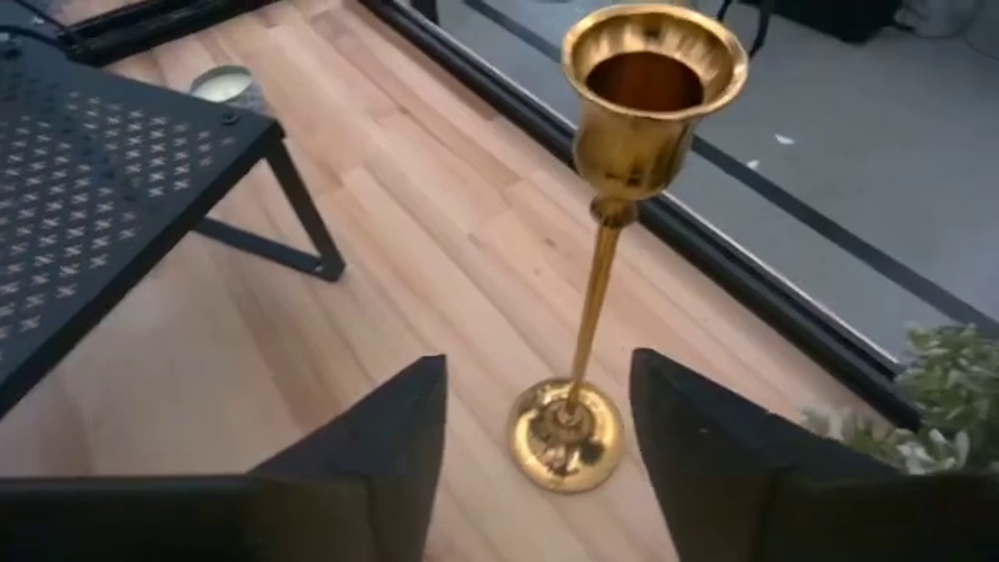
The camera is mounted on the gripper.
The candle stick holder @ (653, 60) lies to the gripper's right.
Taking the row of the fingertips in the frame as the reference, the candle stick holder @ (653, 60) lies above it.
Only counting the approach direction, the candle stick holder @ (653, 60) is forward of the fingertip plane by 12 mm.
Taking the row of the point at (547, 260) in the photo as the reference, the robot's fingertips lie below it.
